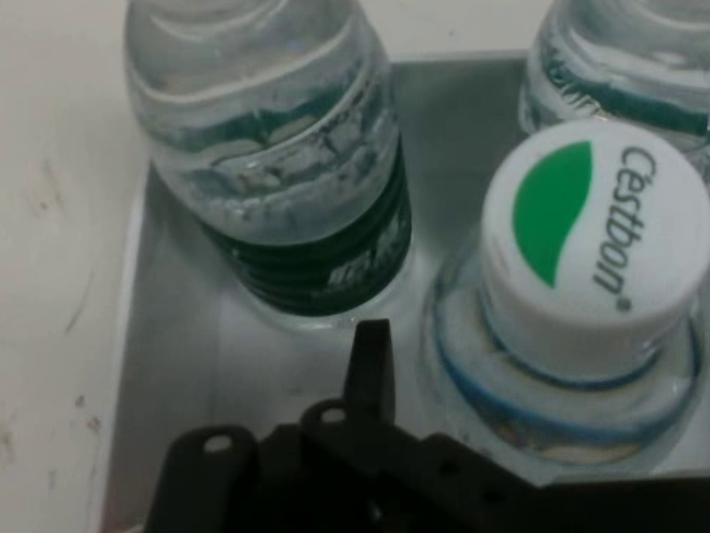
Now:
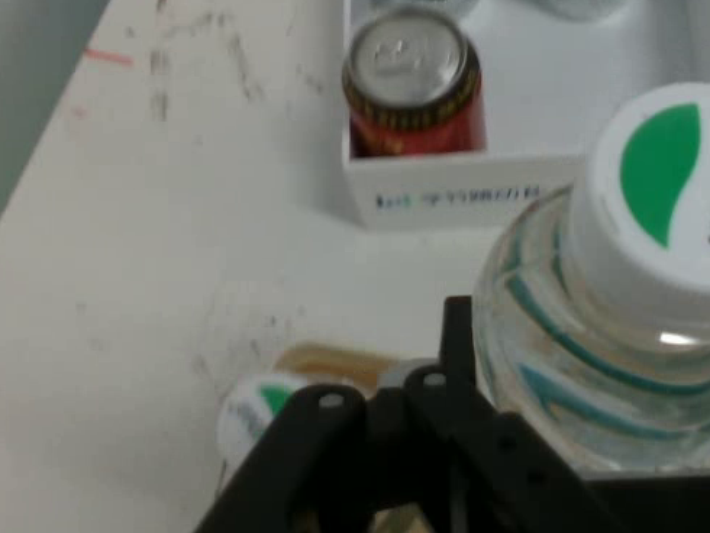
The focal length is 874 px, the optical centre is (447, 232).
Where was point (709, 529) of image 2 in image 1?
on the gripper
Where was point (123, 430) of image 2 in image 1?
out of view
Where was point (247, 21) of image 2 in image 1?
[5, 301]
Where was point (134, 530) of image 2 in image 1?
out of view
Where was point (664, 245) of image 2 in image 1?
moved
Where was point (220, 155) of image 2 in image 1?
out of view
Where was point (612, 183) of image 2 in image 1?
moved
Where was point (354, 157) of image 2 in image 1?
out of view
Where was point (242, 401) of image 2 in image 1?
out of view
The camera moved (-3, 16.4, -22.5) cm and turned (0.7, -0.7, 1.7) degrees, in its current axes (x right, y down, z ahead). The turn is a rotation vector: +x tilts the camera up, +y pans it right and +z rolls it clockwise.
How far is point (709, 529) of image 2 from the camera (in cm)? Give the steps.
Same point in image 1: it moves with the camera, so can't triangulate
Depth ≈ 10.9 cm
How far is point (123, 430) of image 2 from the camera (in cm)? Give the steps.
Same point in image 1: out of view, so can't triangulate
Depth ≈ 44.8 cm
